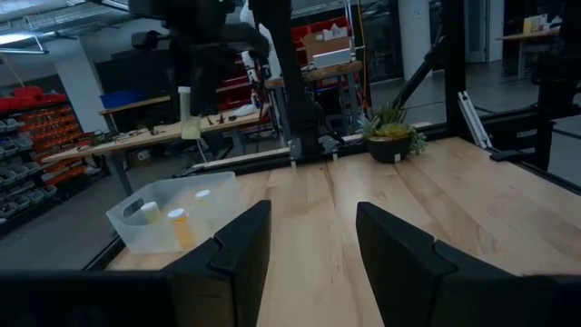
Check the distance from my fingertips to the white cap seen at x=176, y=213.
A) 28.4 inches
B) 5.1 inches
C) 16.1 inches
D) 9.1 inches
Answer:
C
How far is the bottle seen at x=191, y=122 from where the fingertips are?
A) 5.5 inches
B) 25.1 inches
C) 2.6 inches
D) 11.7 inches
Answer:
D
